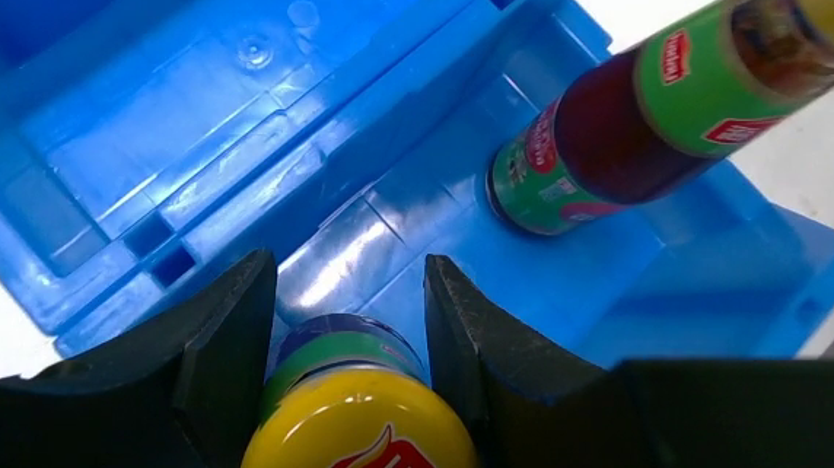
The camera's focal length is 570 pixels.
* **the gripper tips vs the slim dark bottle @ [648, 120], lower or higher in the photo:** Lower.
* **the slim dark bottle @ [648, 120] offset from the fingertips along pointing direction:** 4.2 cm.
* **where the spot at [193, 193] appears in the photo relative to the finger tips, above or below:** Above.
